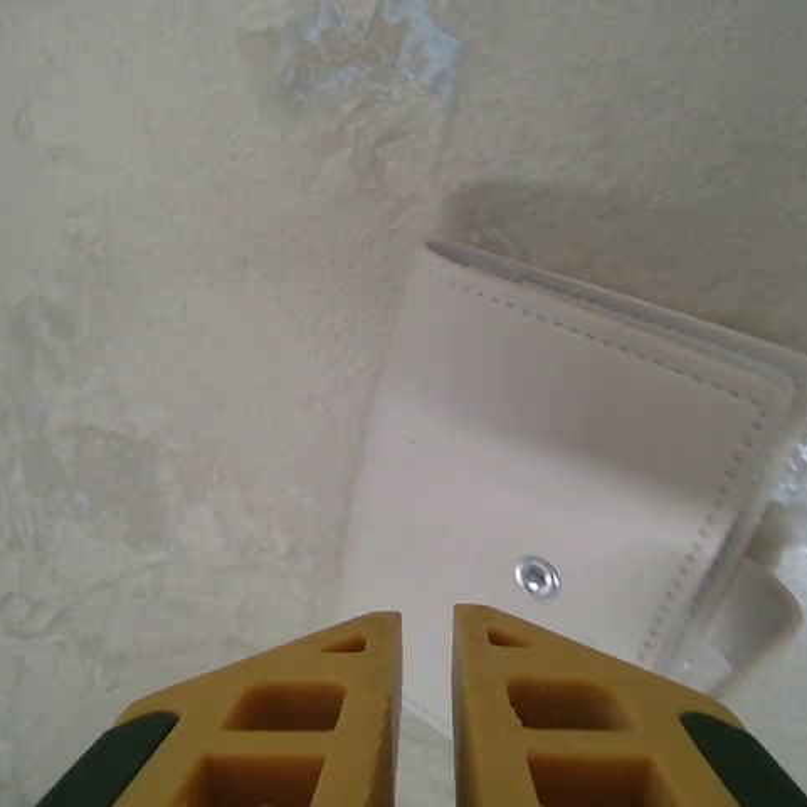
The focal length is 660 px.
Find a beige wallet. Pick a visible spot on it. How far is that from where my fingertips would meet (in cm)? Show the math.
Where the fingertips would meet: pixel (429, 638), depth ≈ 9.4 cm
Beige wallet: pixel (564, 488), depth ≈ 12.3 cm
Forward = object depth - fingertip depth = 12.3 - 9.4 = 2.9 cm
Right of the fingertips ≈ 2.5 cm
Down from the fingertips ≈ -1.7 cm
Distance = sqrt(forward^2 + right^2 + down^2) = sqrt(2.9^2 + 2.5^2 + (-1.7)^2) = 4.2 cm
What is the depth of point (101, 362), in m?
0.199
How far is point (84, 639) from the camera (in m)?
0.247
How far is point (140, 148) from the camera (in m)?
0.170
